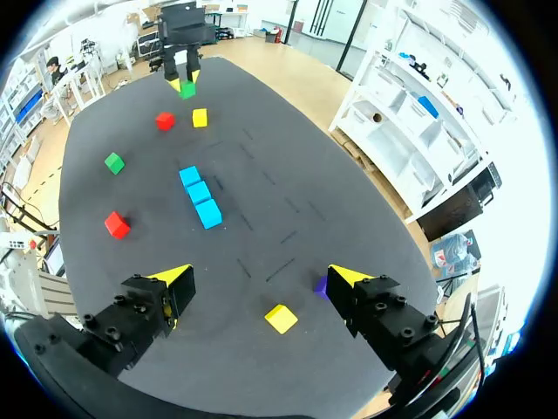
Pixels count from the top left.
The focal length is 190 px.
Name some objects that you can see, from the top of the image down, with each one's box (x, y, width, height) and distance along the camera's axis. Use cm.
yellow cube: [193, 108, 15, 19]; 35.3 cm
red cube: [156, 112, 19, 19]; 33.3 cm
blue cube: [179, 166, 22, 23]; 27.8 cm
blue cube: [187, 182, 25, 23]; 26.9 cm
blue cube: [195, 199, 27, 31]; 25.6 cm
red cube: [105, 211, 26, 28]; 21.6 cm
purple cube: [314, 275, 16, 25]; 24.5 cm
yellow cube: [265, 305, 33, 29]; 20.4 cm

